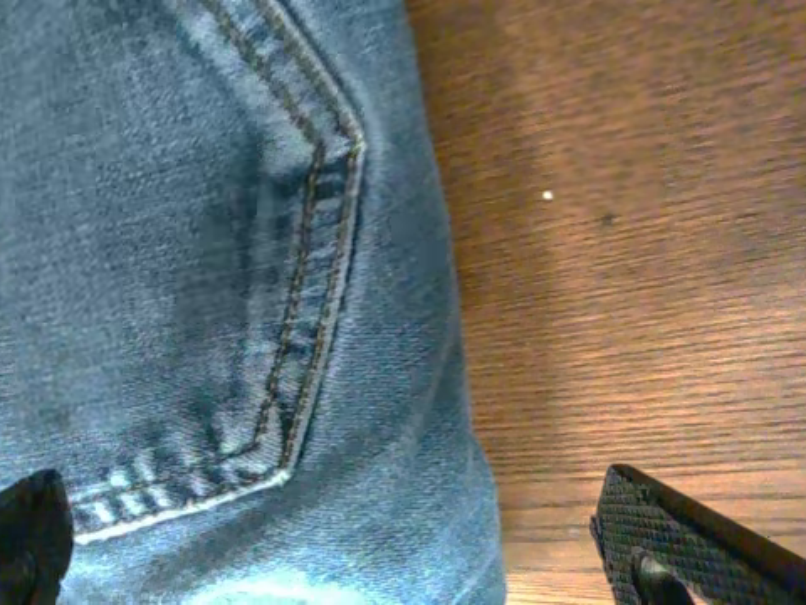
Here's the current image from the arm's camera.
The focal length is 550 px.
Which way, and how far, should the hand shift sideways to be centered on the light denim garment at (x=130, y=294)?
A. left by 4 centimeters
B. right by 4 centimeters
A.
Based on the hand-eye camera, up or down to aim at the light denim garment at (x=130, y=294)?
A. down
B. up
B.
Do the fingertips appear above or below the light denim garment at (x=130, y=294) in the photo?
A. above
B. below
B.
